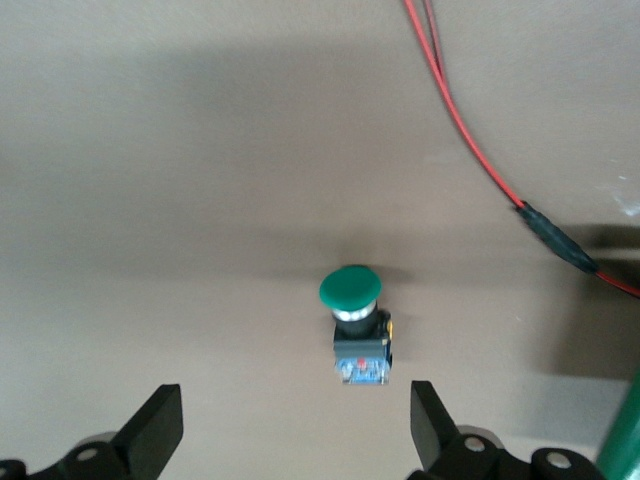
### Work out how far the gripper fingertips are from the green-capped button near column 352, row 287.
0.085 metres.

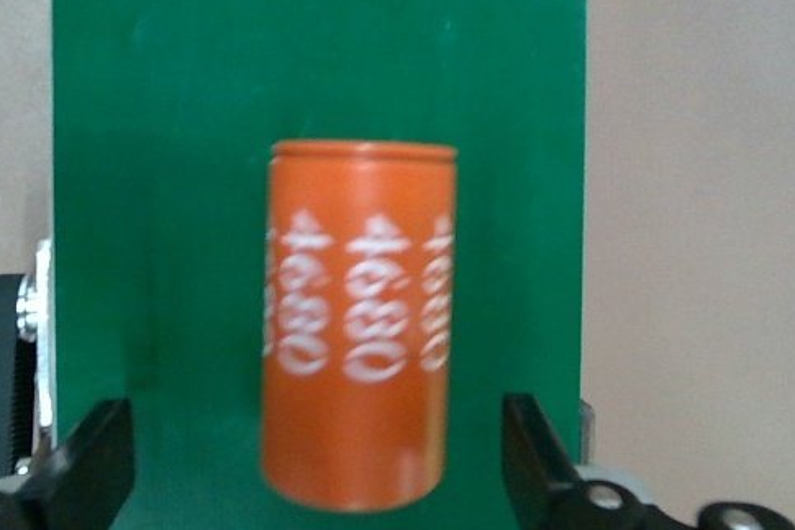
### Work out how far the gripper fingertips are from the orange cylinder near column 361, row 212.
0.063 metres.

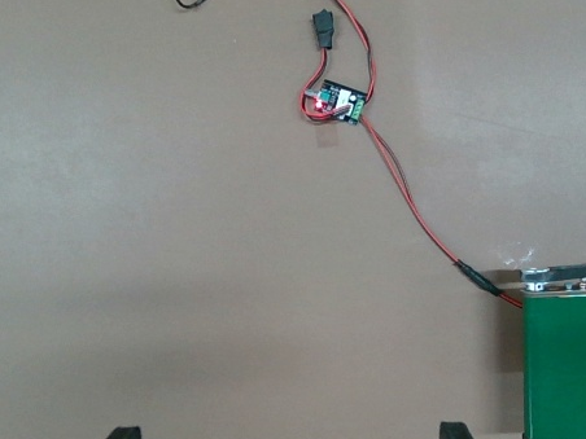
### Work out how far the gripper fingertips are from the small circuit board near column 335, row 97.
0.432 metres.

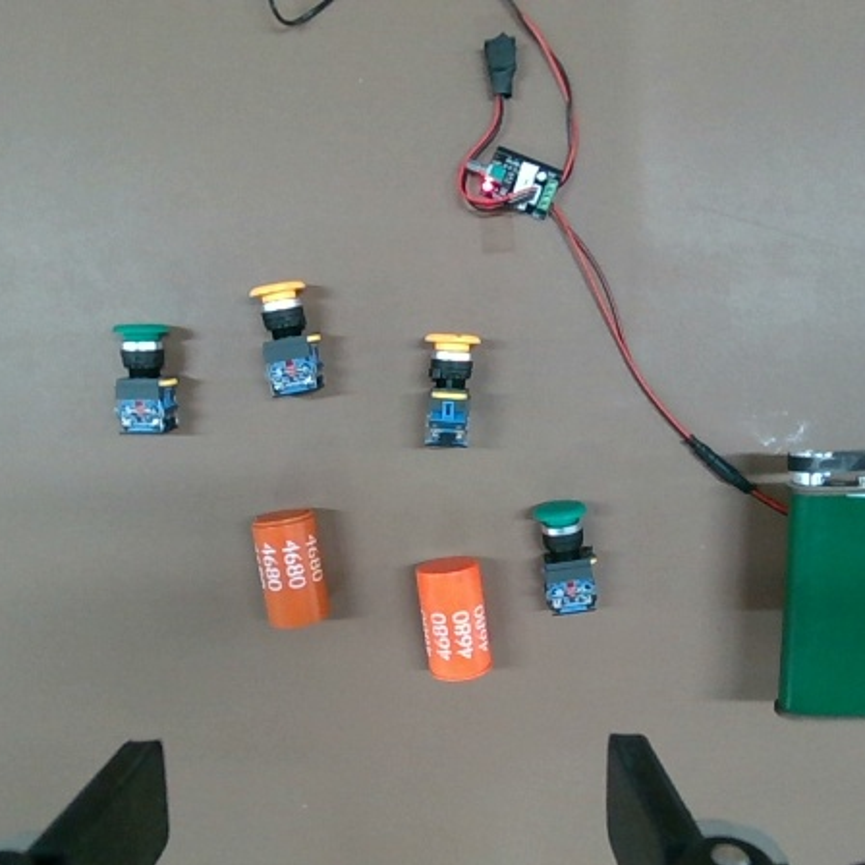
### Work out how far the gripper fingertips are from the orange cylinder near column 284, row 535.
0.377 metres.

